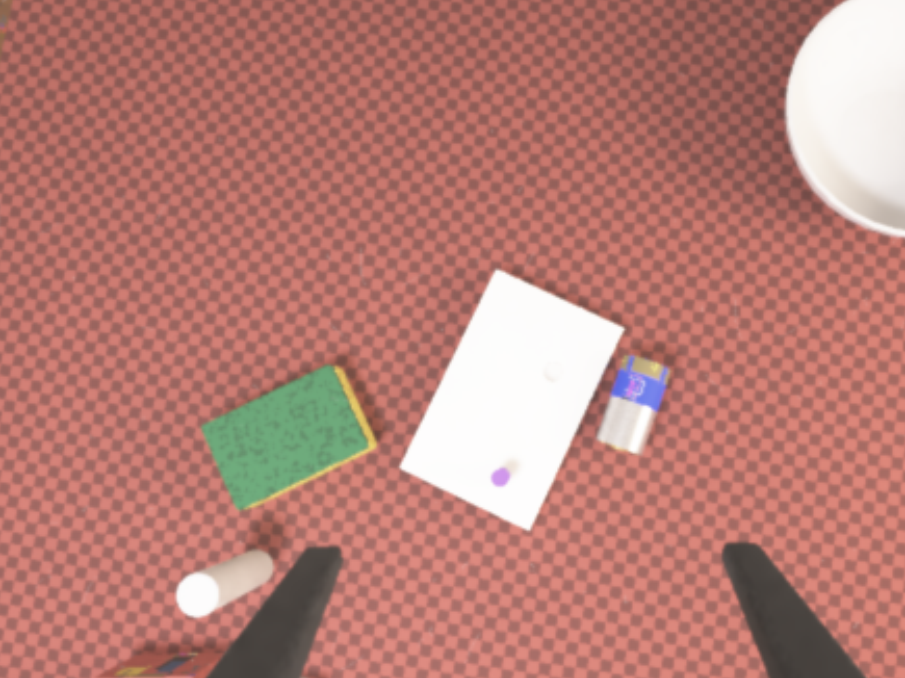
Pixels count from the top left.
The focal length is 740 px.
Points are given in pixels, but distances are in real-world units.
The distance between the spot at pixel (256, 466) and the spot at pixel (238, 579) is 0.074 metres.
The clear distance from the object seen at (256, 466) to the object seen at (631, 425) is 0.152 metres.
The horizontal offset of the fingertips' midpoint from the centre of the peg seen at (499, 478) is 0.025 metres.
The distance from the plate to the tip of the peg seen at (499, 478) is 0.021 metres.
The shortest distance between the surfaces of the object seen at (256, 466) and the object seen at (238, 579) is 0.030 metres.
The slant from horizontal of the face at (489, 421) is 0°.
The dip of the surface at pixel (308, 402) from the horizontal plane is 0°.
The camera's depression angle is 80°.
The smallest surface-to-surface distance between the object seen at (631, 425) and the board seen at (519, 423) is 0.009 metres.
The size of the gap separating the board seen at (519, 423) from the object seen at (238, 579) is 0.112 metres.
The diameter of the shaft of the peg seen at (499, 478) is 0.013 metres.
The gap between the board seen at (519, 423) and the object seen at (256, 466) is 0.024 metres.
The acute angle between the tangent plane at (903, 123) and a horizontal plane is 0°.
